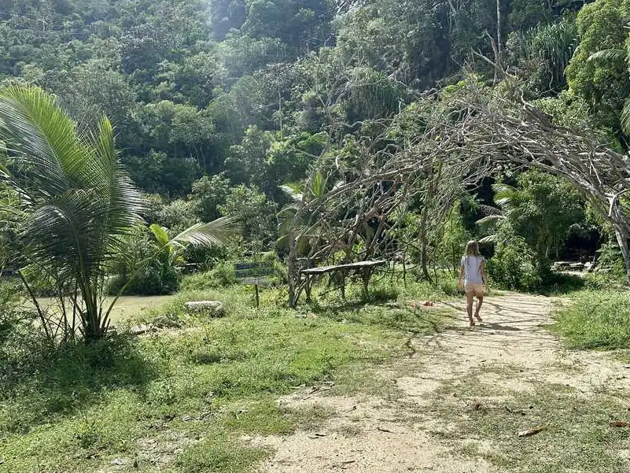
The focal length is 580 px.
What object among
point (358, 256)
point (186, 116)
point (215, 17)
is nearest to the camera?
point (358, 256)

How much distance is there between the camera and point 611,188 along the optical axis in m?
8.17

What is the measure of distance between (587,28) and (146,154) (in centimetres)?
2785

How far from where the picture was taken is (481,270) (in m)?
9.00

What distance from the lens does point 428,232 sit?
13455mm

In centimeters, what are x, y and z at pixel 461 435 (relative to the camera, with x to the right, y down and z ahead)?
(108, 147, 423)

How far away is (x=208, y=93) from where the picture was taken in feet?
156

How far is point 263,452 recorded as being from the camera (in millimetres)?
4086

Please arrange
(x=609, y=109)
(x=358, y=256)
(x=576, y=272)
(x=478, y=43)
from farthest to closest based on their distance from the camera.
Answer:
(x=478, y=43) → (x=609, y=109) → (x=576, y=272) → (x=358, y=256)

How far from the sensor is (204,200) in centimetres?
3100

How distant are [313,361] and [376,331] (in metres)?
2.29

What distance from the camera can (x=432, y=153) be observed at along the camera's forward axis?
10.1 meters

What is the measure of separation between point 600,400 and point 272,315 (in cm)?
618

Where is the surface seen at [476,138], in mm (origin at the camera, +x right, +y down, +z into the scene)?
(2772, -1686, 9972)

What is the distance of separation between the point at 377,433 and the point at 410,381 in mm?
1532

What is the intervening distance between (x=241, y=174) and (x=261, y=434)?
3316 centimetres

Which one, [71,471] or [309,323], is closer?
[71,471]

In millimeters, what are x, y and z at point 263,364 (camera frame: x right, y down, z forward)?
(-555, 1398, 6316)

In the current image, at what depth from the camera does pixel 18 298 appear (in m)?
7.77

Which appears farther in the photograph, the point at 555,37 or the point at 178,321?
the point at 555,37

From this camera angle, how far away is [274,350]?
719 cm

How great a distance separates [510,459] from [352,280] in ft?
30.0
